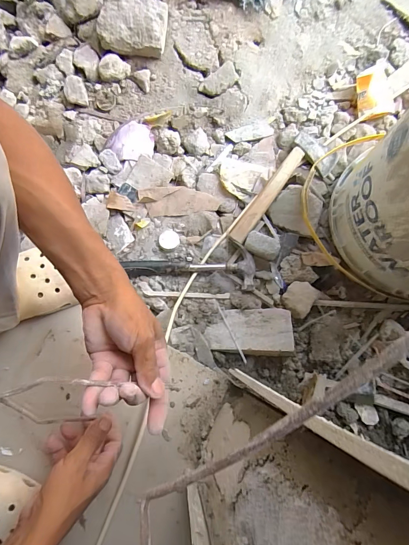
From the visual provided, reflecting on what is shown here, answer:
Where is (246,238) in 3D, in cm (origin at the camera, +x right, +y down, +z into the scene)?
(7.8, -6.8, 61.4)

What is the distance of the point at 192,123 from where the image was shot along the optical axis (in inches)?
26.78

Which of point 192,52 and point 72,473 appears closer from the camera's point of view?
point 72,473

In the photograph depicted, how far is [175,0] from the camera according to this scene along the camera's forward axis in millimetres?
700

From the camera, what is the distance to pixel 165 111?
661 mm

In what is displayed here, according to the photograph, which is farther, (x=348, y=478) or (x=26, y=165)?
(x=26, y=165)

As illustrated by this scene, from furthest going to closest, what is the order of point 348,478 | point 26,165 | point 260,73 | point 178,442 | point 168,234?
point 260,73 > point 168,234 > point 178,442 > point 26,165 > point 348,478

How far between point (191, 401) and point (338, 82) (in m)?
0.744

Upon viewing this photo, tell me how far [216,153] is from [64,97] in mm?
366

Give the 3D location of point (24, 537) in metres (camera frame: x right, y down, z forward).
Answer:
(-0.181, 0.263, 0.316)

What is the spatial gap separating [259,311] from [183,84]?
51.8 cm

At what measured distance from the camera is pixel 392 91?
669 mm

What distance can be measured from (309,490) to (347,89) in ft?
2.603

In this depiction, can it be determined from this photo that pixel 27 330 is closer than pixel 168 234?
Yes

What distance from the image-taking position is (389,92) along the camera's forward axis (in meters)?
0.666

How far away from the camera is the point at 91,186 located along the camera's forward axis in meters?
0.643

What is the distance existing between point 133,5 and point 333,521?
2.782 ft

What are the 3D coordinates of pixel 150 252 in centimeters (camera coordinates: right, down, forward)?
(-11.0, -4.1, 61.7)

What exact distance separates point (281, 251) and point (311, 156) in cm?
21.0

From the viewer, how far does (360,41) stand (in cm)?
73.7

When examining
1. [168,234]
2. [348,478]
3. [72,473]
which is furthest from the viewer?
[168,234]

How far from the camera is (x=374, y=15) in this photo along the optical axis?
75.2 cm

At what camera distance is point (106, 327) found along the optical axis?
1.072 ft
